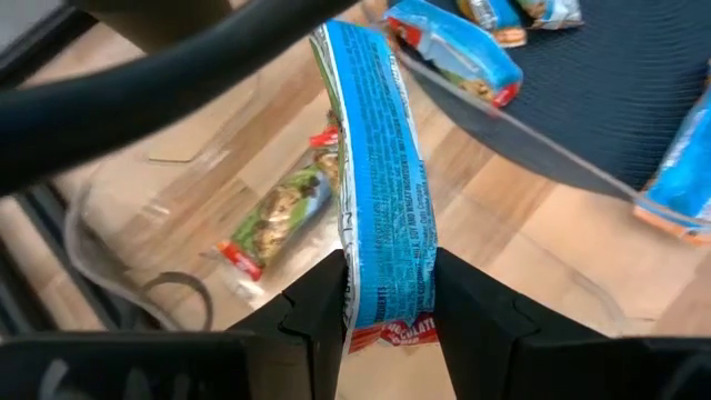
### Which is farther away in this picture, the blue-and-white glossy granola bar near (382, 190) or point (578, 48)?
In this photo, of the blue-and-white glossy granola bar near (382, 190) and point (578, 48), the more distant one is point (578, 48).

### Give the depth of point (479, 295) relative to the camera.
The distance between the camera and point (479, 295) comes out to 0.074 m.

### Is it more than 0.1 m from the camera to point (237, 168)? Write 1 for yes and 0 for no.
1

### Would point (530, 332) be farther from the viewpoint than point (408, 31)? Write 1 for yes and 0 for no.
0

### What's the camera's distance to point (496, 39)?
Point (496, 39) has a depth from the camera of 0.261 m.

